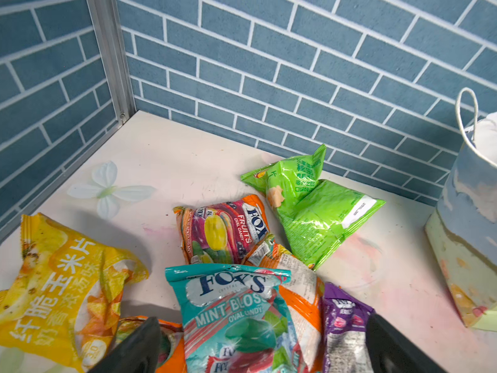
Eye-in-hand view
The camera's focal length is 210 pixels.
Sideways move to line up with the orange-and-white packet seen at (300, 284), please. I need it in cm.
right by 4.8 cm
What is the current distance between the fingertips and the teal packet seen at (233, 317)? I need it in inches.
4.5 in
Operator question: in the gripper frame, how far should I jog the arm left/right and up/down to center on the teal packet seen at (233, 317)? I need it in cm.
left by 2.8 cm, down by 9.0 cm
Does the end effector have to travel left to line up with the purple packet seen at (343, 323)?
no
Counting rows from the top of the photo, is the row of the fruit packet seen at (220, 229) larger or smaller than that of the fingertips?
smaller
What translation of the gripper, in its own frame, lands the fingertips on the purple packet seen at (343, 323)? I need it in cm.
right by 9.7 cm, down by 15.1 cm, forward by 10.0 cm
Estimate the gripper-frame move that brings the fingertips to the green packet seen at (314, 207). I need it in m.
right by 0.076 m, down by 0.062 m, forward by 0.211 m
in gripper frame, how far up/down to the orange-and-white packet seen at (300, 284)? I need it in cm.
down by 12.5 cm
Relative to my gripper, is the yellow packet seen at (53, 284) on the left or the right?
left
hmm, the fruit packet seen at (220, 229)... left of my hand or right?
left
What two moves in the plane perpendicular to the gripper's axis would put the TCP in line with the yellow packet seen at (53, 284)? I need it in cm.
left by 18.1 cm, down by 5.3 cm
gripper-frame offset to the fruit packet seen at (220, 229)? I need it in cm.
left by 6.0 cm, down by 7.6 cm, forward by 17.8 cm
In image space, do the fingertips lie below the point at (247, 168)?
yes
